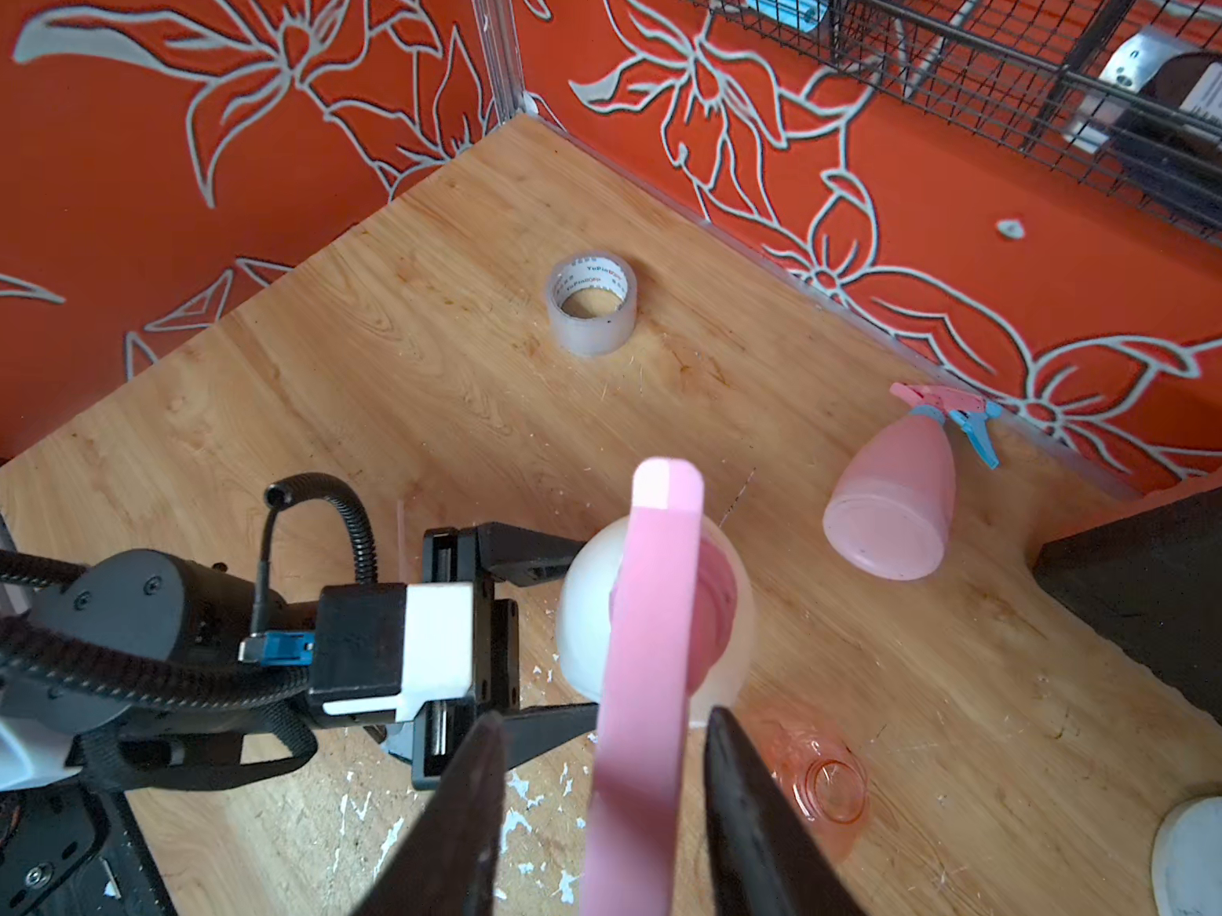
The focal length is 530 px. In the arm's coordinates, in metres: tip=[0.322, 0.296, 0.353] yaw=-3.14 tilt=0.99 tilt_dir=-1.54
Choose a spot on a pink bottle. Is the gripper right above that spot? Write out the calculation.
Pink bottle: at (887, 517)
Where the gripper would land: (610, 739)
Gap right in the image ≈ 0.190 m
Gap up in the image ≈ 0.144 m
Image right, in the arm's axes = (cos(yaw), sin(yaw)) = (cos(-3.14), sin(-3.14)) = (-1.000, -0.002)
Image up, in the arm's axes = (-sin(yaw), cos(yaw)) = (0.002, -1.000)
Move = gap right × image right + gap up × image up = 0.190 × (-1.000, -0.002) + 0.144 × (0.002, -1.000) = (-0.190, -0.144) m
Target = tip + move = (0.322, 0.296) + (-0.190, -0.144) = (0.132, 0.152) m
Distance to move = √((-0.190)² + (-0.144)²) = 0.238 m
Lined up (within 0.02 m)? 0.238 ≥ 0.02, so no
